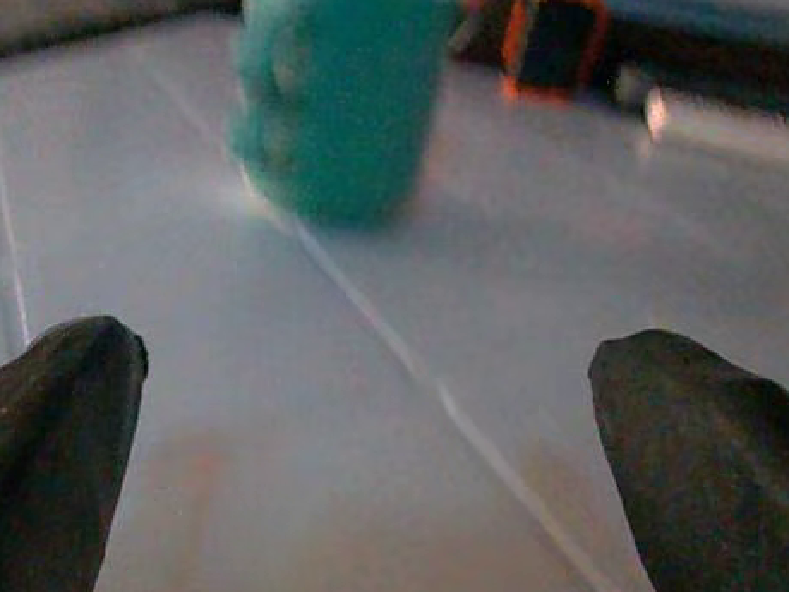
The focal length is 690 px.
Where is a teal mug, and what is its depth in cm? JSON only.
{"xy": [340, 54], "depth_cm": 23.3}
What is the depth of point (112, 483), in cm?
8.6
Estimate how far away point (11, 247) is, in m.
0.230
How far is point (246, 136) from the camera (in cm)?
26.8
